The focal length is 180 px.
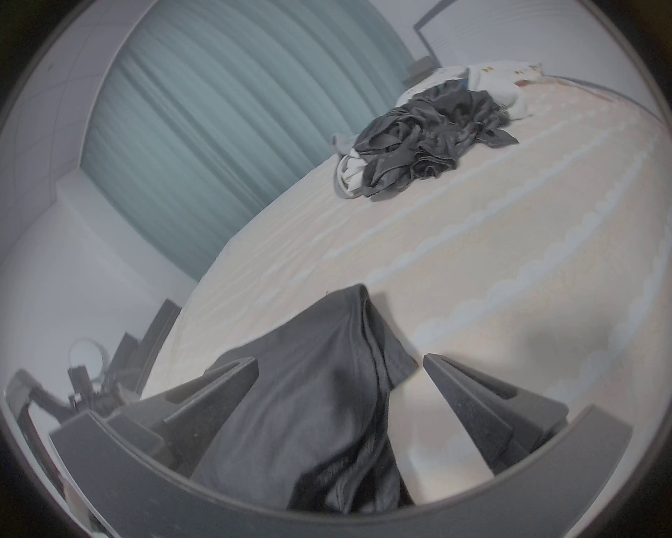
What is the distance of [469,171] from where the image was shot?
7.37 inches

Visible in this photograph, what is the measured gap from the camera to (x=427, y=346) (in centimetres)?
11.0

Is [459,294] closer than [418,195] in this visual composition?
Yes

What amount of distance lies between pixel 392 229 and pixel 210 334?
0.435m

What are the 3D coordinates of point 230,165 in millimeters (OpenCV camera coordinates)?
(-889, -875, 1279)

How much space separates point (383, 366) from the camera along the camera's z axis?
4.43 inches

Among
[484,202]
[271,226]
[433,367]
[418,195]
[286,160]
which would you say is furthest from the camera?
[286,160]

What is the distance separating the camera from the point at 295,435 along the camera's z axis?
10.3cm

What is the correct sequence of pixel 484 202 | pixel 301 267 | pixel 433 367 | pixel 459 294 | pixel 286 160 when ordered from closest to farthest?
pixel 433 367 → pixel 459 294 → pixel 484 202 → pixel 301 267 → pixel 286 160

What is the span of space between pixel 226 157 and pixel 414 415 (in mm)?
1807

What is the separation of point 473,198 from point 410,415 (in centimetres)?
20.8

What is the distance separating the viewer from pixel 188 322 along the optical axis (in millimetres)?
590

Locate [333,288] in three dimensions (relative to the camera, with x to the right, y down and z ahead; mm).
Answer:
(-3, 21, 208)

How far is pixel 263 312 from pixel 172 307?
98.50 inches

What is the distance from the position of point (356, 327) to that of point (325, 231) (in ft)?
0.718

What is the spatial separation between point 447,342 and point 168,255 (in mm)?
2836

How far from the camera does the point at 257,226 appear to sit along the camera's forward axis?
2.936 feet

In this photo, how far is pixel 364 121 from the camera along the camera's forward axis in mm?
1111

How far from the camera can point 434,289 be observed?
0.437ft

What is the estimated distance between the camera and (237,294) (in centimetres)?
39.9

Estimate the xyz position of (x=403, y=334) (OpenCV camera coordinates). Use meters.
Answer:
(0.050, 0.048, 0.127)

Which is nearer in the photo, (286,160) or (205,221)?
(286,160)

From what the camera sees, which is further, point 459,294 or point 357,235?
point 357,235
